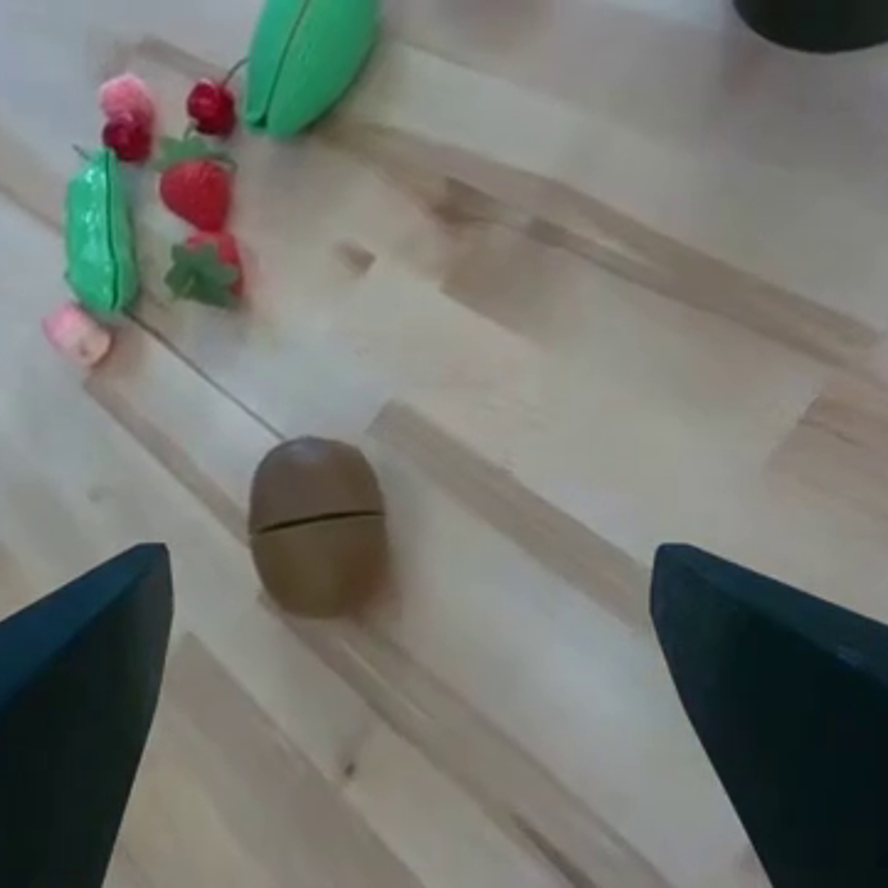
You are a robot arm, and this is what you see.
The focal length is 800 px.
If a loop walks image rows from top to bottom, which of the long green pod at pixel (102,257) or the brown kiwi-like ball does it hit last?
The brown kiwi-like ball
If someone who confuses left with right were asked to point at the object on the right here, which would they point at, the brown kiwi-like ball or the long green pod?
The long green pod
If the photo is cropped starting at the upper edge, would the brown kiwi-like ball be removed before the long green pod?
No
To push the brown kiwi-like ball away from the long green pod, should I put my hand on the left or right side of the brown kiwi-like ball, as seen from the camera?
Left
